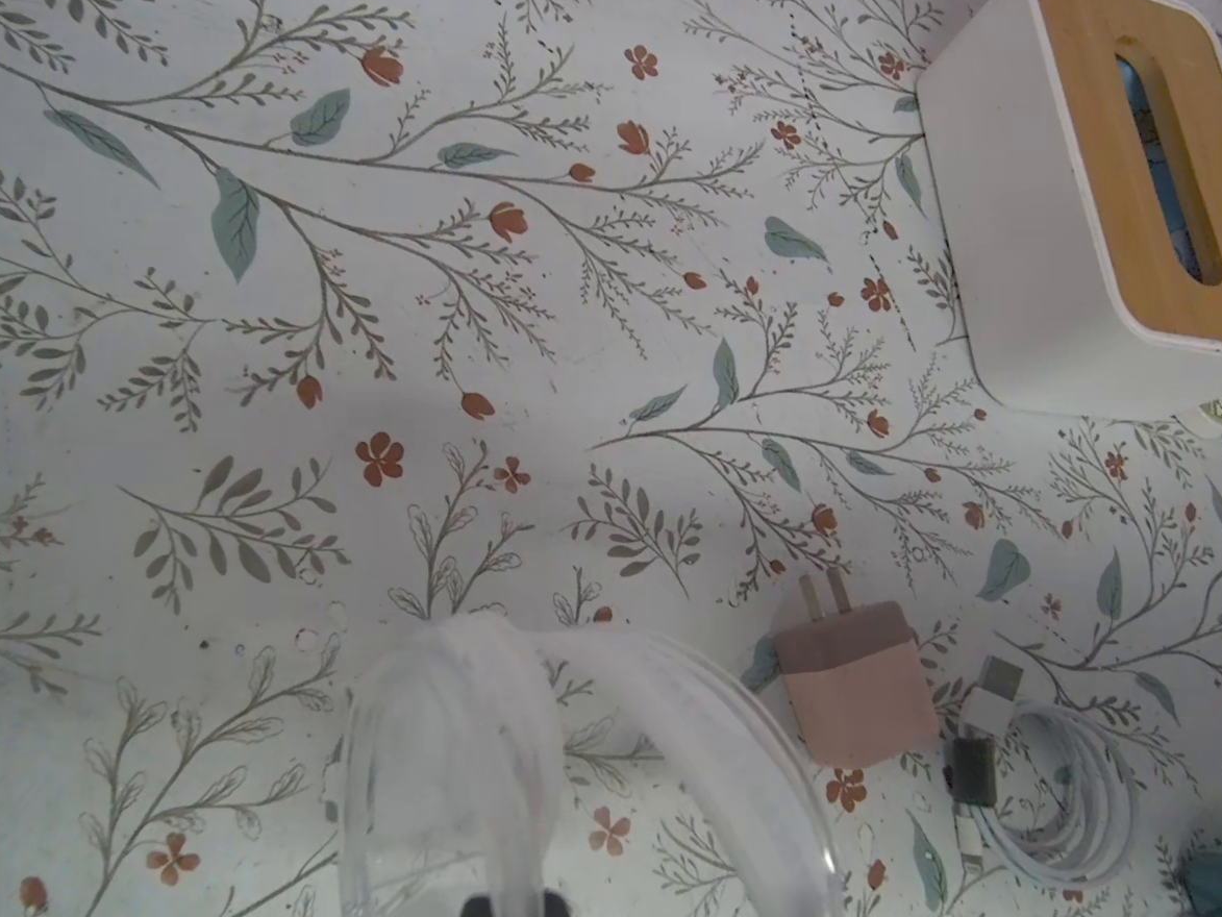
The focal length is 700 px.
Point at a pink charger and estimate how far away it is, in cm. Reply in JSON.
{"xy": [856, 691], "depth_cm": 24.1}
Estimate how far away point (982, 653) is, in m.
0.271
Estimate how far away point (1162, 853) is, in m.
0.271
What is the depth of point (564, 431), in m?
0.245
